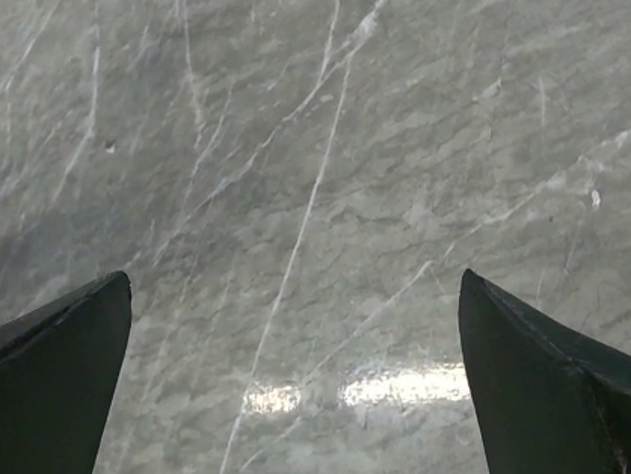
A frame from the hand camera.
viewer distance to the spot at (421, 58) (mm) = 348
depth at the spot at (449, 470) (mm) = 270
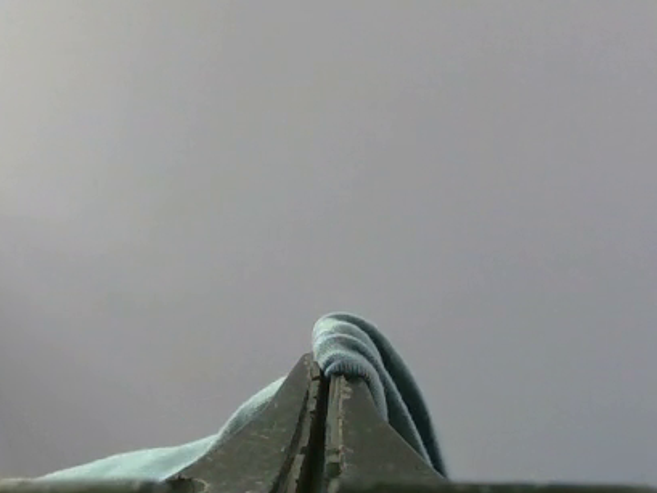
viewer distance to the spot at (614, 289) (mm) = 825
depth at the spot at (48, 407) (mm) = 1082
